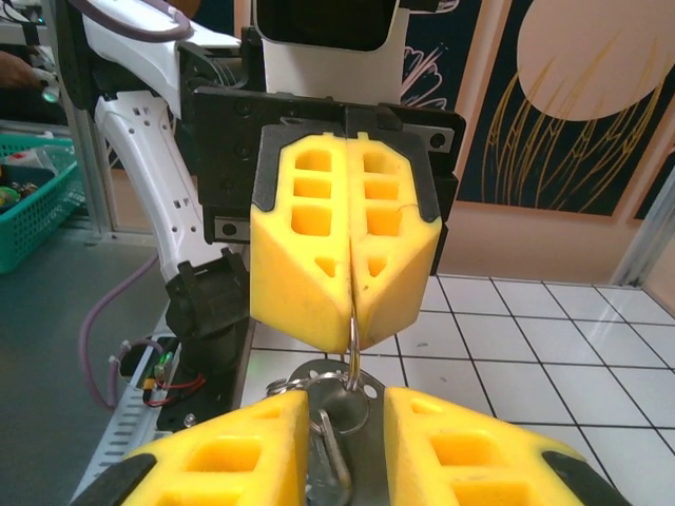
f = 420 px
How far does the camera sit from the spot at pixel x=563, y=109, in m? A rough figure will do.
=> Roughly 0.67 meters
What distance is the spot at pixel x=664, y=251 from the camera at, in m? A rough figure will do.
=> Roughly 0.78 meters
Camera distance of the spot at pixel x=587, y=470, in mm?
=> Roughly 59 millimeters
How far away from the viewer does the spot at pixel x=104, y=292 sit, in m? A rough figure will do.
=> Roughly 0.60 meters
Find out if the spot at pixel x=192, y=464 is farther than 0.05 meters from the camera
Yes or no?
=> Yes
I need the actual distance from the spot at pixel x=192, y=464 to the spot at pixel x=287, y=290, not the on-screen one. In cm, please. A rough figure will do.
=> Roughly 5 centimeters
